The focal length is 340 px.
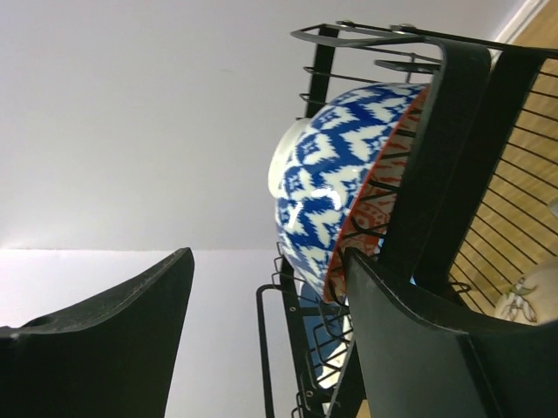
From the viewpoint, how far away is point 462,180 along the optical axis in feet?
1.235

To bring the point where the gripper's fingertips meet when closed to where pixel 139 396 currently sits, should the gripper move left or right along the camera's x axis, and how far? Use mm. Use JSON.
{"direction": "left", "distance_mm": 32}

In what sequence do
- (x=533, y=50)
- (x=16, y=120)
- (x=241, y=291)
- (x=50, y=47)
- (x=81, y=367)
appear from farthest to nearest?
(x=241, y=291) > (x=16, y=120) > (x=50, y=47) > (x=533, y=50) > (x=81, y=367)

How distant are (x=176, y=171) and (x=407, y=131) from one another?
587 mm

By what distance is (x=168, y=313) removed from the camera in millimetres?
115

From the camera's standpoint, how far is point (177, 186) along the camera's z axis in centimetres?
70.1

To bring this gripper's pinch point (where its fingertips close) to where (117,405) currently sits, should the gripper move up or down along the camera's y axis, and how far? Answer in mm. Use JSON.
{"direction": "down", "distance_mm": 26}

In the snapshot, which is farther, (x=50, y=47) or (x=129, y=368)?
(x=50, y=47)

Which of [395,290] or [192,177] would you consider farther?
[192,177]

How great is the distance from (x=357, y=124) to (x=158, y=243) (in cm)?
90.6

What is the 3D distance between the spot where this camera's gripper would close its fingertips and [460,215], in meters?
0.331

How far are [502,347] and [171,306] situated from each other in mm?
101

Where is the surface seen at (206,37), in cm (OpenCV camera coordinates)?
(-9.0, -20.9, 40.9)

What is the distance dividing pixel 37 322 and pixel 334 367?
0.806 feet

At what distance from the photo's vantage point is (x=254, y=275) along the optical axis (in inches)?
39.87

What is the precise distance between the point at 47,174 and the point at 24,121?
0.489 ft

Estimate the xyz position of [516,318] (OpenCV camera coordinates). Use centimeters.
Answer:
(15.8, 7.2, 22.7)

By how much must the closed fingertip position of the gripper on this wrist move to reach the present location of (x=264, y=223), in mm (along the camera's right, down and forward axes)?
(-37, 12, 732)

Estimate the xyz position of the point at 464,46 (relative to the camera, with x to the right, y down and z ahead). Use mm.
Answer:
(60, -54, 110)

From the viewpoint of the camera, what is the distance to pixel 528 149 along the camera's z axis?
1.172ft

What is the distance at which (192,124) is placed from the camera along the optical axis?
1.786 ft

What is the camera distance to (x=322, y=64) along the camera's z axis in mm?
289

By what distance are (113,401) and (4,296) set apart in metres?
1.055

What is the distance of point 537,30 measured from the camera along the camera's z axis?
1.175 feet

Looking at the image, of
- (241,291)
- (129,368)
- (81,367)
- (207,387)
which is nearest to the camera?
(81,367)

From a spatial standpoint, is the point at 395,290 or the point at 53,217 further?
the point at 53,217

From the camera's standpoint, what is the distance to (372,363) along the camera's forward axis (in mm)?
100
